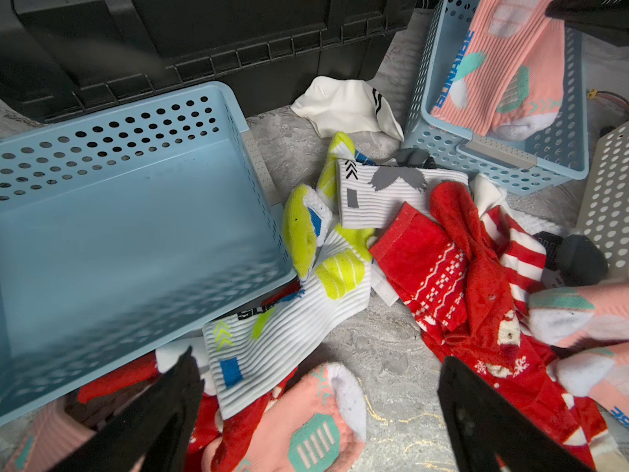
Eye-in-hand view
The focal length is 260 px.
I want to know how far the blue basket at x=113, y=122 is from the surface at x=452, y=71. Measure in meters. Approximately 0.394 m
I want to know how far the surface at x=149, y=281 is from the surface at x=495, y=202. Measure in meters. Approximately 0.425 m
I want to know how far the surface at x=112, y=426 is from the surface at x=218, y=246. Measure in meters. Approximately 0.254 m
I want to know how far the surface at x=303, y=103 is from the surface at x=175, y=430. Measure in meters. Approximately 0.352 m
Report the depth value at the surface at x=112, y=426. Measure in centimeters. Approximately 6.8 cm
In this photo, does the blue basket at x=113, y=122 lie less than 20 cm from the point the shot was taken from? No
